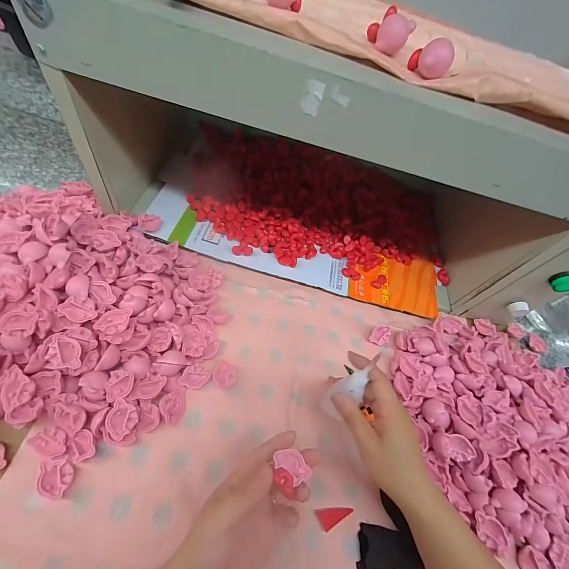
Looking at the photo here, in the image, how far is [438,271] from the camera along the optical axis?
0.507 m

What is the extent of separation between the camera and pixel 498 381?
38.6cm

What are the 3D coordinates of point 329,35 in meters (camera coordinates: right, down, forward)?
(0.039, -0.216, 0.242)

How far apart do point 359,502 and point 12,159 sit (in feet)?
2.307

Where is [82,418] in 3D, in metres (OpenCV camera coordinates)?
(-0.203, 0.135, 0.280)

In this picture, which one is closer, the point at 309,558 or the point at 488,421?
the point at 309,558

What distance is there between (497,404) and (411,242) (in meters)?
0.276

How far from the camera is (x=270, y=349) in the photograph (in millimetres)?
378

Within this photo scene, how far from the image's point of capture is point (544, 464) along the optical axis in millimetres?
316

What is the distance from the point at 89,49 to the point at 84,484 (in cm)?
39.1

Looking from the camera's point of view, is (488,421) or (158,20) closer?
(158,20)

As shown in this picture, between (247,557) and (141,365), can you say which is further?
(141,365)

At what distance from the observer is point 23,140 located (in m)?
0.475

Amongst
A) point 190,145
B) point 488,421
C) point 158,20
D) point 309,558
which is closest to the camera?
point 158,20

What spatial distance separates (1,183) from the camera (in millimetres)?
424

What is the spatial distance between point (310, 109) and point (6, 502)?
1.448ft

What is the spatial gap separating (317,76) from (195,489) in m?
0.405

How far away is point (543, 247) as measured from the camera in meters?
0.339

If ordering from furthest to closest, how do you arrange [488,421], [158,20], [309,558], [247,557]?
[488,421] > [309,558] > [247,557] > [158,20]

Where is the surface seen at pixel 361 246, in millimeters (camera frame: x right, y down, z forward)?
(131, -64, 473)

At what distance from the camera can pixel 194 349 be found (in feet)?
1.112

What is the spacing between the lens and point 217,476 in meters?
0.297

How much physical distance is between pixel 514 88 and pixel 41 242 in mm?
490
